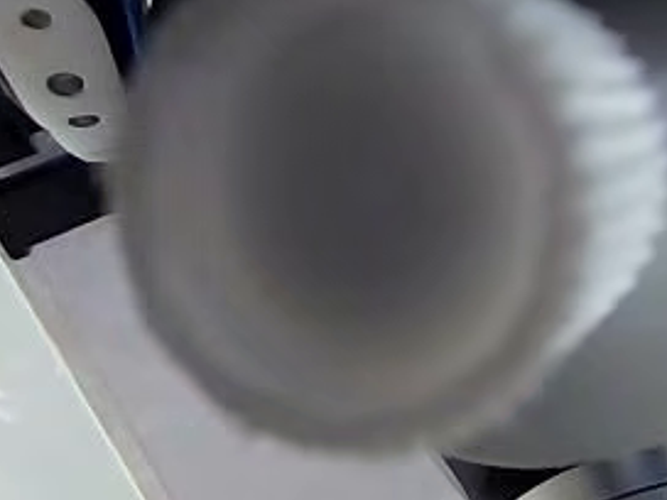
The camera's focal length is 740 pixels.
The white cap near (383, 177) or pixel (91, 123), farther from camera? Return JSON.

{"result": "pixel (91, 123)"}

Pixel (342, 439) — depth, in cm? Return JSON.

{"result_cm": 7.6}

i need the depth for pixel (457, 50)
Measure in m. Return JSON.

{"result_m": 0.059}

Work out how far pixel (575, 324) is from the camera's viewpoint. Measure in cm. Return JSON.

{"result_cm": 6.8}

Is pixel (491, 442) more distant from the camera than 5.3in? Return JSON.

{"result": false}

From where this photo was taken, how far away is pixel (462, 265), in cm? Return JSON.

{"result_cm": 6.6}

